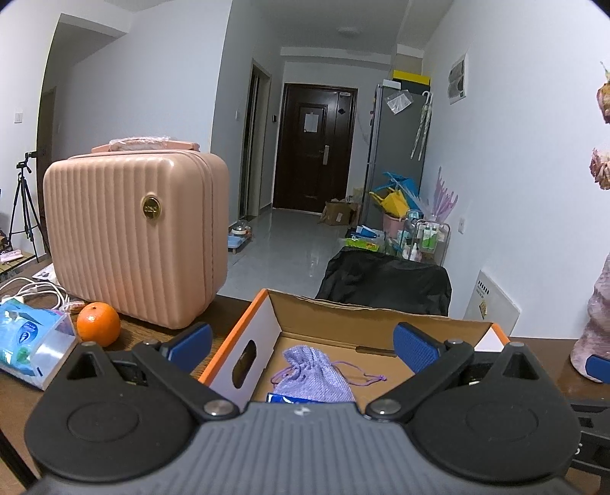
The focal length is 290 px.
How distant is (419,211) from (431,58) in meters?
1.832

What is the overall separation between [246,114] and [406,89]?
1934 millimetres

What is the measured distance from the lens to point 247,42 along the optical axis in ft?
8.243

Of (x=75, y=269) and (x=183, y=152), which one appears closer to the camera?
(x=183, y=152)

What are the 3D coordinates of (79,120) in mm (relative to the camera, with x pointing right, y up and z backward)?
(-2817, 1700, -2451)

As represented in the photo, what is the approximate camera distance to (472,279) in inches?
52.41

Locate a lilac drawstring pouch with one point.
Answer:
[312,375]

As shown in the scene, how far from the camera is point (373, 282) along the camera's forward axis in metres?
1.104

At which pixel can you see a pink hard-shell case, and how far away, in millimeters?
(133, 236), 310 millimeters

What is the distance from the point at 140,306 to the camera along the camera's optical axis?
1.133 feet

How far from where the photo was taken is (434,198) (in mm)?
2192

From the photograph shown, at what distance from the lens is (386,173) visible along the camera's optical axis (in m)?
2.452

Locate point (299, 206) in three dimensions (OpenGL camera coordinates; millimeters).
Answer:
(-73, 817, -4809)

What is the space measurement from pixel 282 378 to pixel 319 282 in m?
2.066

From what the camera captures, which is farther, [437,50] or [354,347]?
[437,50]

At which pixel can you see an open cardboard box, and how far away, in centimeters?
(366, 321), 36.8 centimeters

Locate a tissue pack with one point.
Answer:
[31, 348]

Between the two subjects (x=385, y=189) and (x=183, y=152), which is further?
(x=385, y=189)

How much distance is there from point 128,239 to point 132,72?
3.170 metres

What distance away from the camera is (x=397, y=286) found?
1068mm

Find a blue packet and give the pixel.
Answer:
(283,399)

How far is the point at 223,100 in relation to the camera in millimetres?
2424
